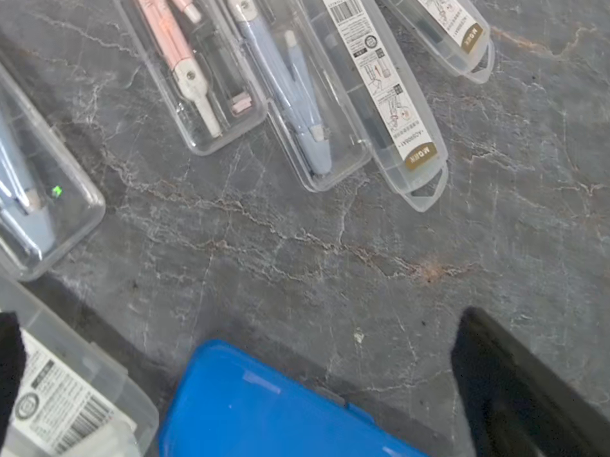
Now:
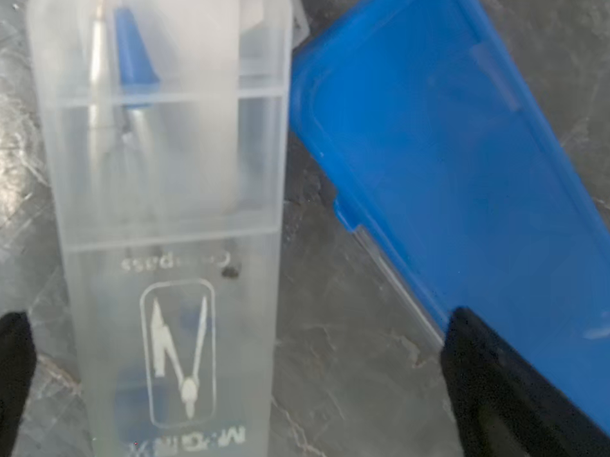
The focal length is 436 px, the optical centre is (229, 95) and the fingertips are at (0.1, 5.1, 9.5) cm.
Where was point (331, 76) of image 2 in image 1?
[182, 433]
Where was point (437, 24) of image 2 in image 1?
[225, 370]
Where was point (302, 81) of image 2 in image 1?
[166, 448]
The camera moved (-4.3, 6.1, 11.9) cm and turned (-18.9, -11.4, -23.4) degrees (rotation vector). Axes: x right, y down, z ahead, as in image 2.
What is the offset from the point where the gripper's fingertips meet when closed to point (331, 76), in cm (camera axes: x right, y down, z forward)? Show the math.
Same point in image 1: (182, 433)
Lens distortion: small, but non-square pixels can throw off triangulation
Depth ≈ 10.3 cm
Right of the camera = (x - centre x) × depth / focal length = (331 - 229) × 10.3 / 436 = 2.4 cm
Down from the camera = (y - centre y) × depth / focal length = (76 - 95) × 10.3 / 436 = -0.4 cm
From the fingertips = (right, down, depth) - fingertips = (2.4, -0.4, 10.3) - (0.1, 5.1, 9.5) = (2.3, -5.5, 0.8) cm
Between the fingers? no
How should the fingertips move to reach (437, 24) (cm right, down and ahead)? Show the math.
Same point in image 1: (225, 370)
Lens distortion: small
Corrected for the turn = (225, 370) rotated by (18.9, 11.4, 23.4) degrees = (237, 197)
Disparity in x = 237 - 437 = -200 px
Pixels from centre = 237 - 229 = 8 px
Depth = (focal length × move right - pixels from centre × move ahead) / disparity = (436 × (-4.3) - 8 × 11.9) / (-200) = (-1874.8 - 95.2) / (-200) = -1970 / (-200) = 9.8 cm
Right of the camera = (x - centre x) × depth / focal length = (437 - 229) × 9.8 / 436 = 4.7 cm
Down from the camera = (y - centre y) × depth / focal length = (24 - 95) × 9.8 / 436 = -1.6 cm
From the fingertips = (right, down, depth) - fingertips = (4.7, -1.6, 9.8) - (0.1, 5.1, 9.5) = (4.6, -6.7, 0.3) cm
Between the fingers? no
